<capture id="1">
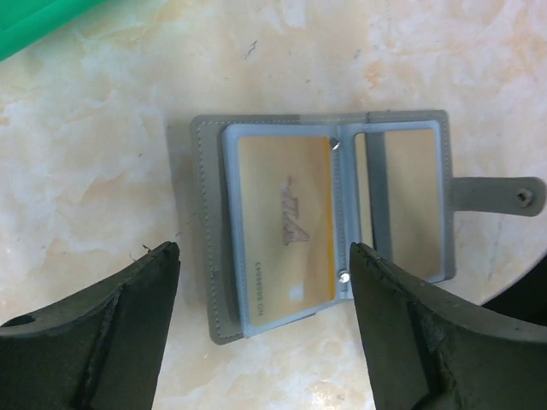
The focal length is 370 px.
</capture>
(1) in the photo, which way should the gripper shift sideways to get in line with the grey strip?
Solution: right
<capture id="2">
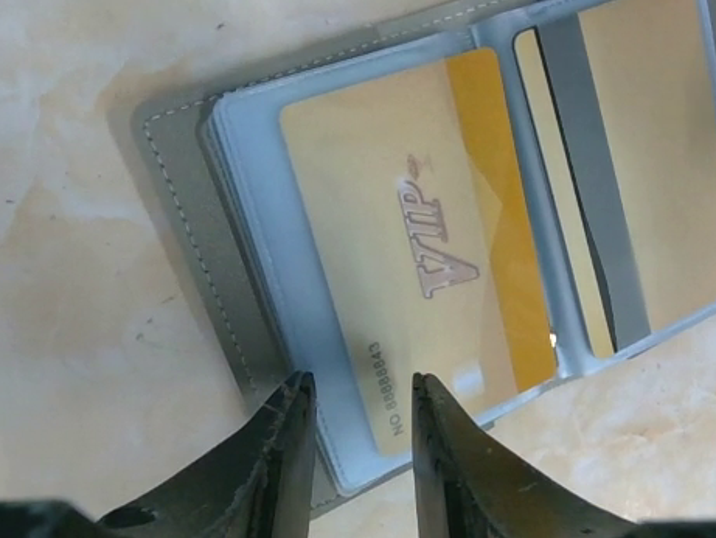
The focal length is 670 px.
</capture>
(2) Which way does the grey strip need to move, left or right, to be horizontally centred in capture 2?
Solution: left
